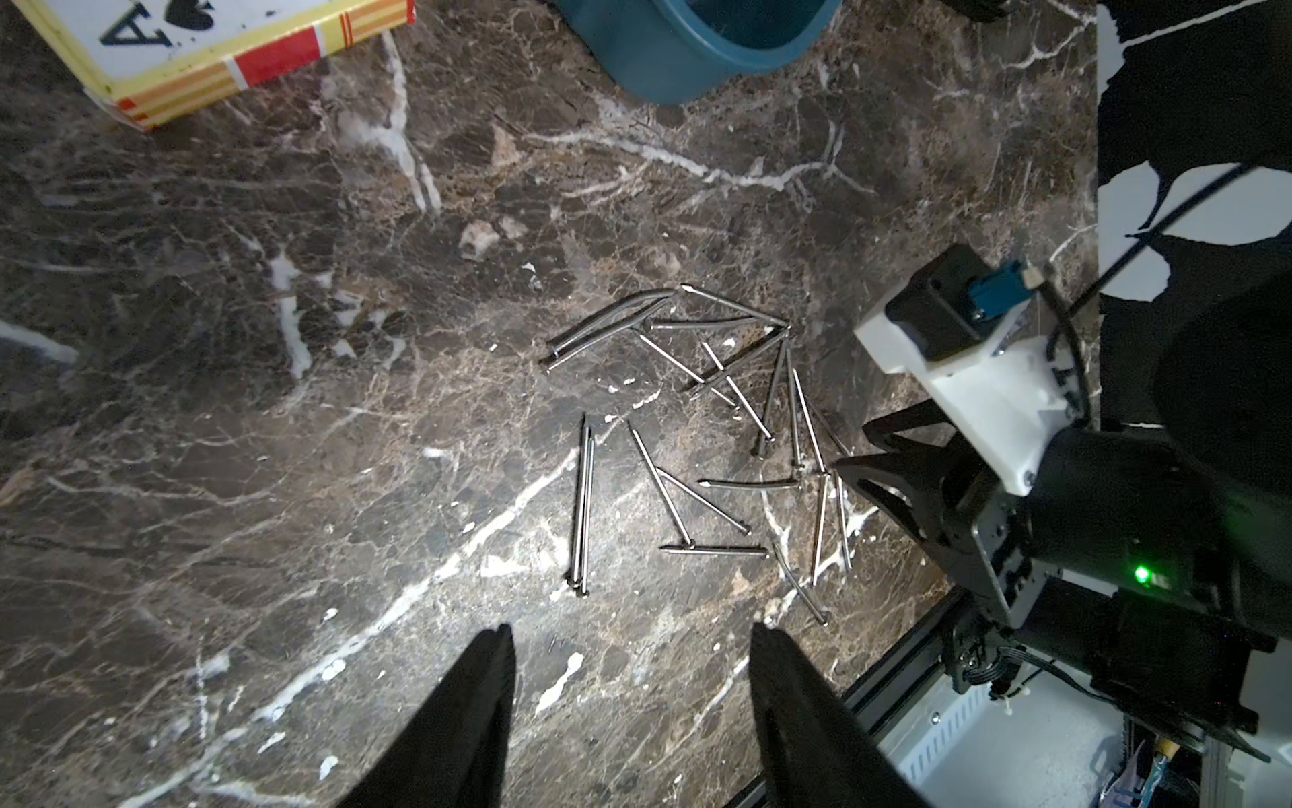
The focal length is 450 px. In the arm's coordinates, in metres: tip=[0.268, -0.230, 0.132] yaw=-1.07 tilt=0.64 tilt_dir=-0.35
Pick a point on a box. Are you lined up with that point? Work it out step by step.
Box: at (159, 57)
Where the gripper would land, going straight down: (503, 501)
Gap right in the image ≈ -0.094 m
Gap up in the image ≈ 0.134 m
Image right, in the arm's axes = (cos(yaw), sin(yaw)) = (cos(-1.07), sin(-1.07)) = (0.480, -0.877)
Image up, in the arm's axes = (-sin(yaw), cos(yaw)) = (0.877, 0.480)
Move = gap right × image right + gap up × image up = -0.094 × (0.480, -0.877) + 0.134 × (0.877, 0.480) = (0.072, 0.147) m
Goal = tip + move = (0.268, -0.230) + (0.072, 0.147) = (0.340, -0.083) m
Length of the move = √(0.072² + 0.147²) = 0.164 m
Lined up (within 0.02 m)? 0.164 ≥ 0.02, so no
